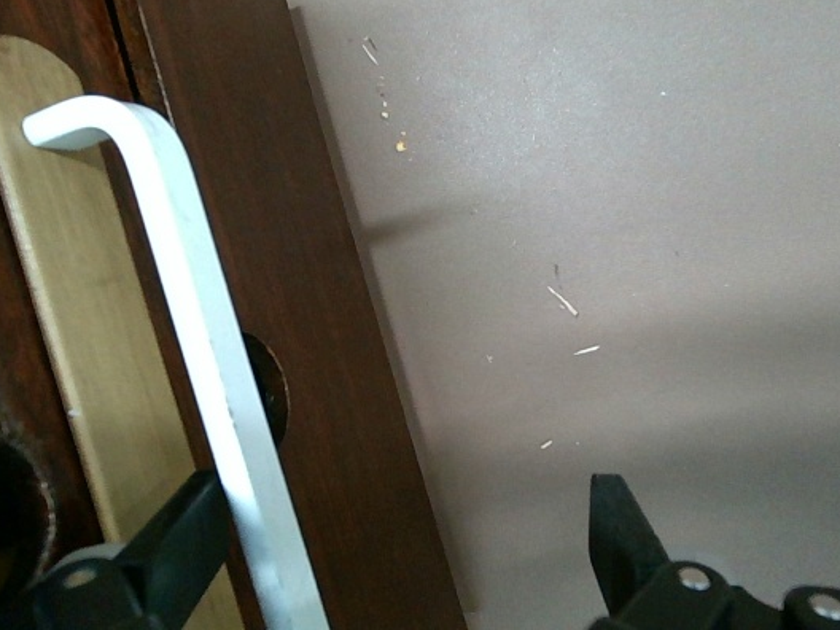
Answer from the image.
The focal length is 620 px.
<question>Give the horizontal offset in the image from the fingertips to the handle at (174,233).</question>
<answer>About 4.9 cm left.</answer>
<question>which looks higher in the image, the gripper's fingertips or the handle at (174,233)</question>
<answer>In the image, the handle at (174,233) appears higher than the gripper's fingertips.</answer>
